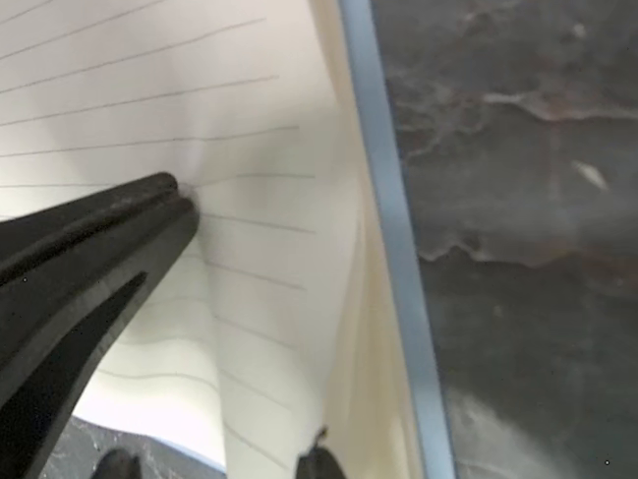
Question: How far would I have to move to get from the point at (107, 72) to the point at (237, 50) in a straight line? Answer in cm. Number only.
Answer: 4.1

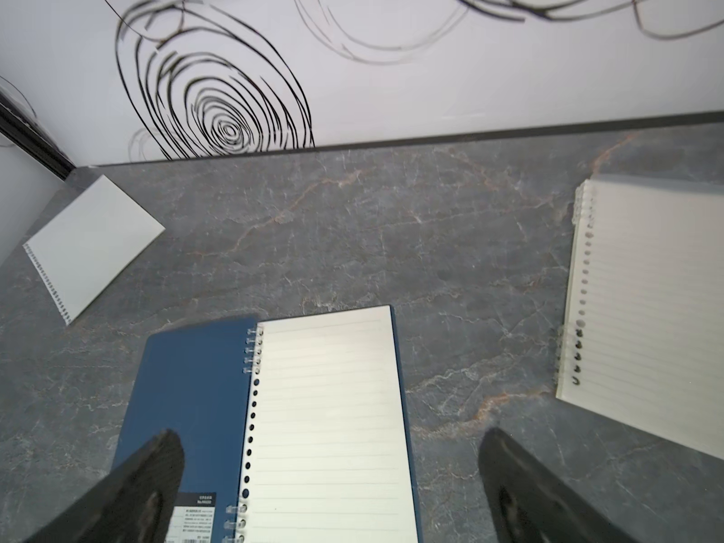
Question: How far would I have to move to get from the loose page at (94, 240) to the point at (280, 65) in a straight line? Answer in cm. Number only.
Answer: 38.6

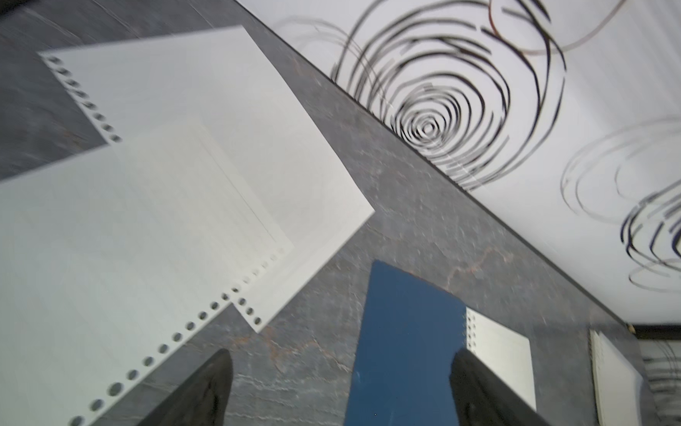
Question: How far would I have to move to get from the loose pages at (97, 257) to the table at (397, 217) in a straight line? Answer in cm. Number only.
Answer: 28.0

